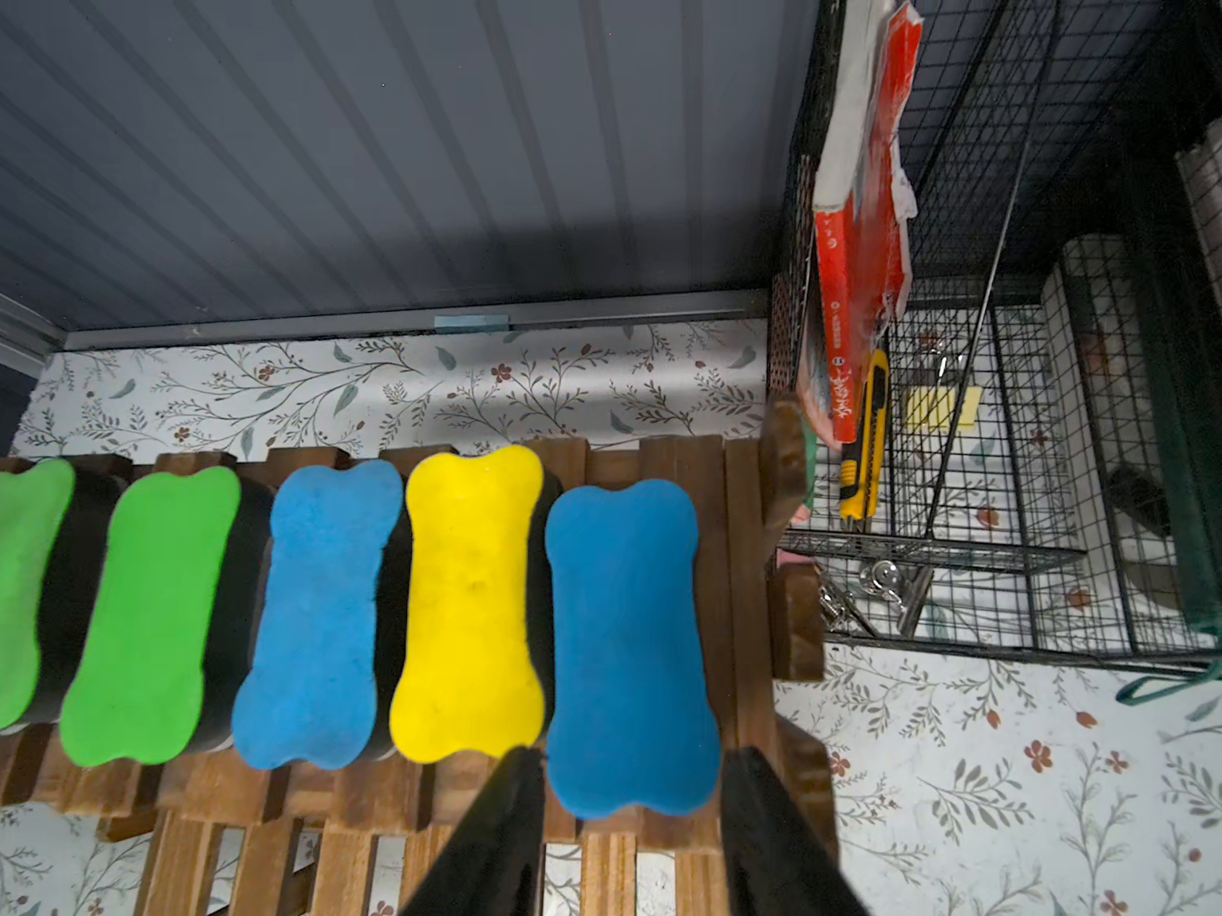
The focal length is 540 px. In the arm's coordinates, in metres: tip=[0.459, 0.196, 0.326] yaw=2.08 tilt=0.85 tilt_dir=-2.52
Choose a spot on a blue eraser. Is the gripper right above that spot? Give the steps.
Blue eraser: at (627, 629)
Spot straight below the gripper: (654, 760)
Gap right in the image ≈ -0.006 m
Gap up in the image ≈ 0.026 m
Image right, in the arm's axes = (cos(yaw), sin(yaw)) = (cos(2.08), sin(2.08)) = (-0.487, 0.873)
Image up, in the arm's axes = (-sin(yaw), cos(yaw)) = (-0.873, -0.487)
Move = gap right · image right + gap up · image up = -0.006 · (-0.487, 0.873) + 0.026 · (-0.873, -0.487) = (-0.020, -0.018) m
Goal = tip + move = (0.459, 0.196) + (-0.020, -0.018) = (0.439, 0.178) m
Distance to move = √((-0.020)² + (-0.018)²) = 0.027 m
Lined up (within 0.02 m)? 0.027 ≥ 0.02, so no
